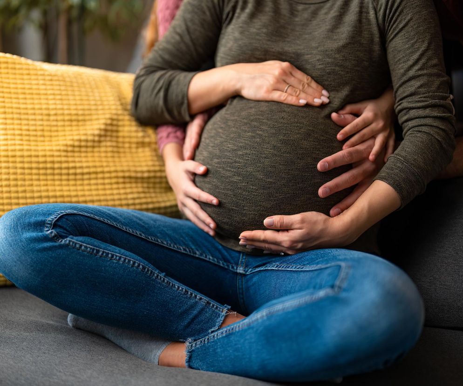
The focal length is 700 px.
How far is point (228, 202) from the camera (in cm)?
113.6
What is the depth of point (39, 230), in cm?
103.4
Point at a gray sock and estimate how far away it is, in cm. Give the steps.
Location: (124, 338)
Edge pixels: (67, 318), (161, 352)
Size in the image = √((161 - 67)² + (352 - 318)²) = 100 px
Actual size ≈ 15.5 cm
Distance = focal length × actual size / size in the image = 700 × 15.5 / 100 = 108.5 cm
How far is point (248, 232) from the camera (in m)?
1.107
